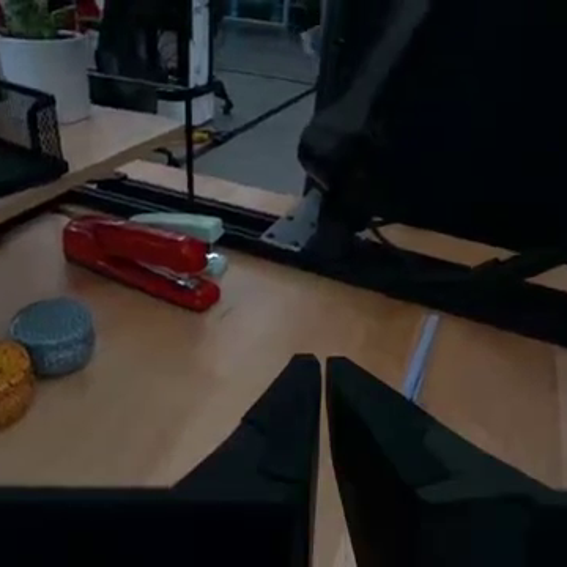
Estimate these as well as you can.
The grey tin measures 0.054 metres across.
The grey tin has a depth from the camera of 0.394 metres.
A string stretched from the grey tin located at column 52, row 334 to the red stapler located at column 145, row 260 would measure 0.140 metres.
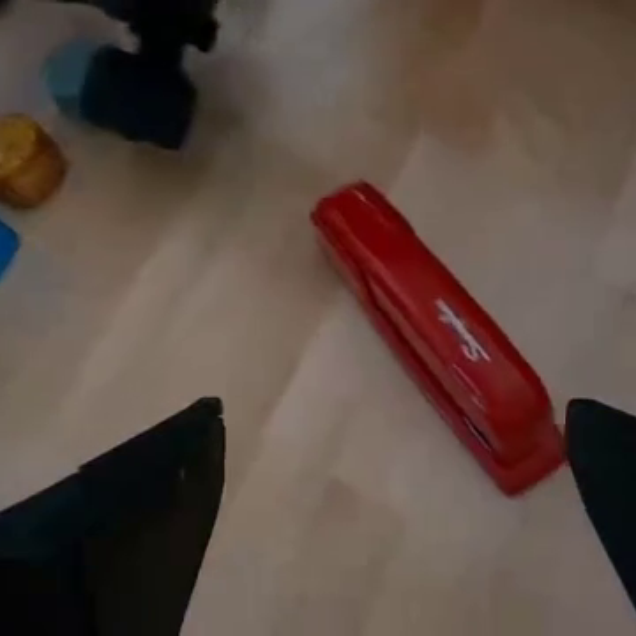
The red stapler has a depth from the camera of 0.262 metres.
